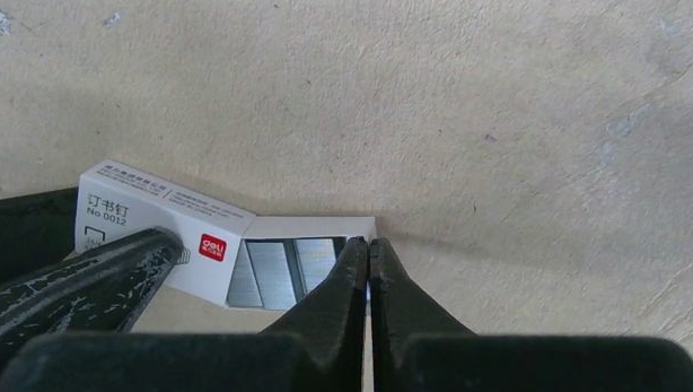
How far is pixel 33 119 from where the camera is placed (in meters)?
0.168

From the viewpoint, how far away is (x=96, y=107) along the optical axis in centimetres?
16.2

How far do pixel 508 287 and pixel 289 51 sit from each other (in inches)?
4.06

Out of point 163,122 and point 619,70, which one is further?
point 163,122

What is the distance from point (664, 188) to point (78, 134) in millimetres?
185

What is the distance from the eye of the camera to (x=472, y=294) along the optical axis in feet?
0.544

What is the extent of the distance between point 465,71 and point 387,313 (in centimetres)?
7.8

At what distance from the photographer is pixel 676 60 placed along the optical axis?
12.4cm

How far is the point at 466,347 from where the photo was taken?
0.110 ft

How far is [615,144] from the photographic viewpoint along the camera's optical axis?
0.136m

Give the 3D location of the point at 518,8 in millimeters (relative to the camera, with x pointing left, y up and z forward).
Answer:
(-45, 49, 126)

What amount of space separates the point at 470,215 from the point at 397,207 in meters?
0.023

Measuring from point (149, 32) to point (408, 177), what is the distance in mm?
88

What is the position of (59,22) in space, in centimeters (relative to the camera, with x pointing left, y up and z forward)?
(8.6, 5.2, 15.1)

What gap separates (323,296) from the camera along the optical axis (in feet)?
0.321

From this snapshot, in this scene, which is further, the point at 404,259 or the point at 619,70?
the point at 404,259

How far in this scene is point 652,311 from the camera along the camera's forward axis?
156 mm

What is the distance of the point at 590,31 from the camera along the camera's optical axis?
125 millimetres

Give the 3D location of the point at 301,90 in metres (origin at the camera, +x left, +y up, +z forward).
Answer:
(0.013, 0.031, 0.146)

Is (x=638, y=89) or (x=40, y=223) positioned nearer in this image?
(x=638, y=89)

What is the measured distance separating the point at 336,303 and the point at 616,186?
0.319 ft
